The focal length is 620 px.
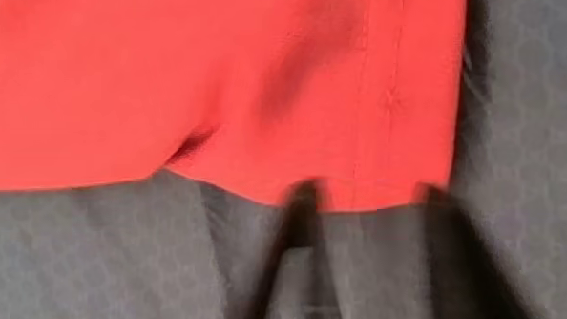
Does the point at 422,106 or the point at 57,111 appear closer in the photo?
the point at 422,106

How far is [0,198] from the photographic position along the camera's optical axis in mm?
213

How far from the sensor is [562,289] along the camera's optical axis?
146mm

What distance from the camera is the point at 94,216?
0.200m

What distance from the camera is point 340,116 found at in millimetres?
145

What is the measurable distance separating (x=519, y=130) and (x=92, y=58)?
4.60 inches

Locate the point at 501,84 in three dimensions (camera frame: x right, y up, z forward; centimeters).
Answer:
(5.2, 1.8, 14.7)

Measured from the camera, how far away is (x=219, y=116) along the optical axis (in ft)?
0.540

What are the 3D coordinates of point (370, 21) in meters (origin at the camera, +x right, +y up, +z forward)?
(0.021, 0.032, 0.149)

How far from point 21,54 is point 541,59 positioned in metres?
0.143

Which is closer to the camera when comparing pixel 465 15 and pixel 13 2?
pixel 465 15

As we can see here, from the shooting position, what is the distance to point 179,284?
7.55 inches

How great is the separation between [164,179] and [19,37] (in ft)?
0.186

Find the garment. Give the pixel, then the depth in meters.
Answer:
(87,45), 0.180 meters

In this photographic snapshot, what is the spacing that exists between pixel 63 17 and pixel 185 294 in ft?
0.288

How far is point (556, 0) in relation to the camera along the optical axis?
0.143 m

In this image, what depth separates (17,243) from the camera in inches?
8.36
